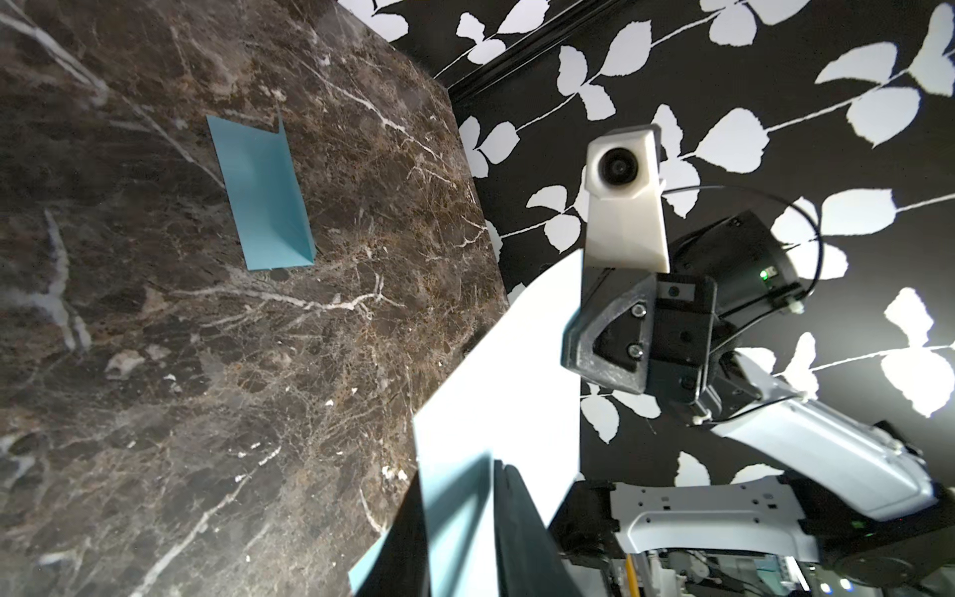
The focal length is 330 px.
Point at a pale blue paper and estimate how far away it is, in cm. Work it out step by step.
Location: (253, 154)
Endpoints: (246, 126), (283, 267)
Apparent span = sqrt((283 - 246)**2 + (267 - 126)**2) = 146 px
Real span ~ 11.8 cm
Distance from the camera = focal length * real span / apparent span = 330 * 11.8 / 146 = 26.7 cm
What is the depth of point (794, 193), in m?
0.575
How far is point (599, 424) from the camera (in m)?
0.779
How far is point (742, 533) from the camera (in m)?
0.352
